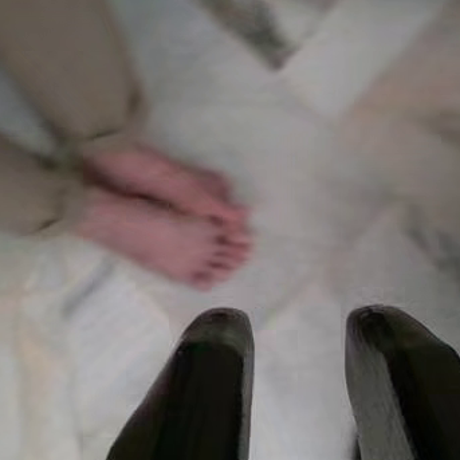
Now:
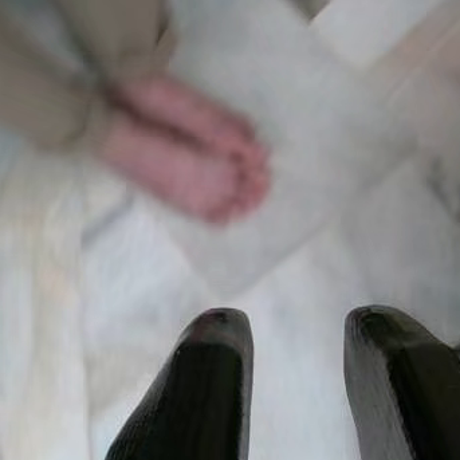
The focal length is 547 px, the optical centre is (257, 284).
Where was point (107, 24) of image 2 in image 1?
[78, 111]
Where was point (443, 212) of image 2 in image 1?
[425, 260]
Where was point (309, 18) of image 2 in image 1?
[276, 68]
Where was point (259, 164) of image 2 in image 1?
[239, 224]
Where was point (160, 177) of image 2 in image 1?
[140, 246]
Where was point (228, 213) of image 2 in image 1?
[212, 275]
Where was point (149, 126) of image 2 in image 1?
[125, 196]
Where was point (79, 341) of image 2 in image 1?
[70, 417]
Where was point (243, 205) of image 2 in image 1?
[226, 267]
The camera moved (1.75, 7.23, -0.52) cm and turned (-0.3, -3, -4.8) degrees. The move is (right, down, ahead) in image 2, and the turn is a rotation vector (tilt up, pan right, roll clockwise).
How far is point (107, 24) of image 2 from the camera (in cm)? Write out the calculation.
Match in image 1: (78, 111)
Lens distortion: small
With the camera's turn undone = (78, 111) rotated by (0.3, 3, 4.8) degrees = (124, 97)
Shift in y = 97 − 24 = 73 px
Pixels from centre = 97 − 284 = -187 px
Depth = (focal length × move down − pixels from centre × move ahead) ÷ shift = (547 × 7.23 − (-187) × (-0.52)) ÷ 73 = (3954.81 − 97.24) ÷ 73 = 3857.57 ÷ 73 = 52.8 cm
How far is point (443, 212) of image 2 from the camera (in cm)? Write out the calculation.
Match in image 1: (425, 260)
Lens distortion: small
With the camera's turn undone = (425, 260) rotated by (0.3, 3, 4.8) degrees = (458, 272)
Shift in y = 272 − 212 = 60 px
Pixels from centre = 272 − 284 = -12 px
Depth = (focal length × move down − pixels from centre × move ahead) ÷ shift = (547 × 7.23 − (-12) × (-0.52)) ÷ 60 = (3954.81 − 6.24) ÷ 60 = 3948.57 ÷ 60 = 65.8 cm
